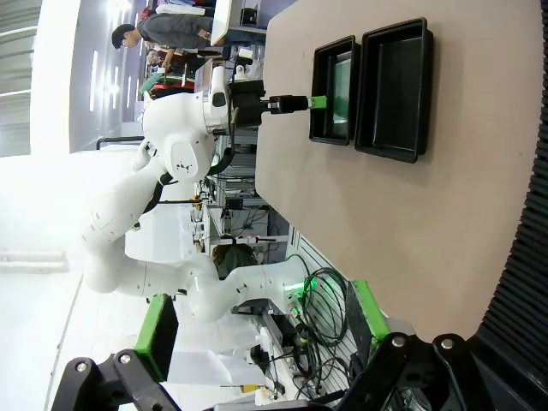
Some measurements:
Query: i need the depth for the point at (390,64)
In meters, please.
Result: 0.405 m, roughly.
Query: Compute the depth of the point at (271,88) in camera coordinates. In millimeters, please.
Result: It's roughly 892 mm from the lens.
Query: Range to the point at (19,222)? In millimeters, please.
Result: Depth: 3379 mm.
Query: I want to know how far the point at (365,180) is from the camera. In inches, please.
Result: 19.4 in, roughly.
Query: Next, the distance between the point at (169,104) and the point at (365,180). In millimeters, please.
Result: Best guess: 376 mm.
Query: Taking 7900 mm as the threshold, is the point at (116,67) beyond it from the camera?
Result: No.
